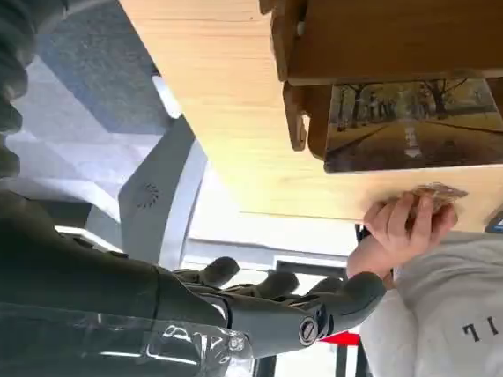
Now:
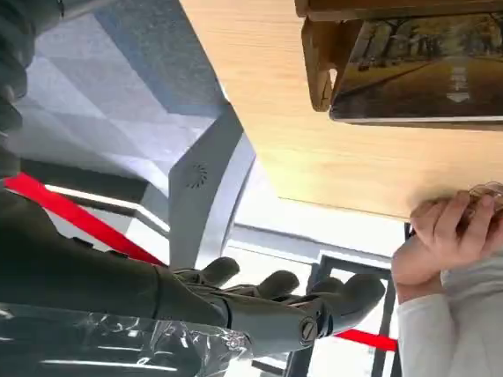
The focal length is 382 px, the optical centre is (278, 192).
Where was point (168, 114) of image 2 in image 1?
[110, 134]
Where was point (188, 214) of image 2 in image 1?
[142, 233]
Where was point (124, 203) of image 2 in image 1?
[67, 228]
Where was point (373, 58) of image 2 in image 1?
[347, 120]
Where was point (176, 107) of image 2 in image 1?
[118, 126]
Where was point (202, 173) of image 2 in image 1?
[153, 192]
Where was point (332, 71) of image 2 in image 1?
[304, 117]
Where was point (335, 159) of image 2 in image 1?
[292, 173]
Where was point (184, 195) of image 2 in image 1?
[136, 215]
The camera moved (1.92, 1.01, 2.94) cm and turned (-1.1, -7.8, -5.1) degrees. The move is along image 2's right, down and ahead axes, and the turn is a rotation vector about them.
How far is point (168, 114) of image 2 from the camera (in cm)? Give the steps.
Match in image 1: (110, 134)
Lens distortion: small
Corrected for the turn = (110, 134) rotated by (1.1, 7.8, 5.1) degrees = (174, 118)
Shift in x = 174 - 168 = 6 px, too small to triangulate
Depth ~ 208.0 cm
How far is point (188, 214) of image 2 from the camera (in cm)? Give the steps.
Match in image 1: (142, 233)
Lens distortion: small
Corrected for the turn = (142, 233) rotated by (1.1, 7.8, 5.1) degrees = (196, 215)
Shift in x = 196 - 188 = 8 px, too small to triangulate
Depth ~ 128.8 cm
